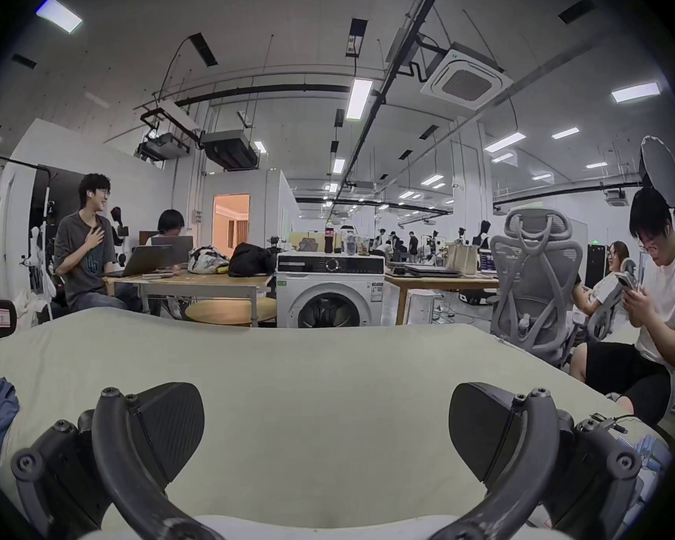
Relative to the camera, is the spot at (258, 180) nearer than the spot at (139, 228)? (yes/no)
no
what depth is the spot at (284, 165) at
Roughly is fine.
7.6 metres
Verify: the spot at (383, 374) has smaller depth from the camera than the spot at (168, 253). (yes/no)
yes
Checking: how far is the spot at (400, 279) from my camera right now? Roughly is fine.
1.2 metres
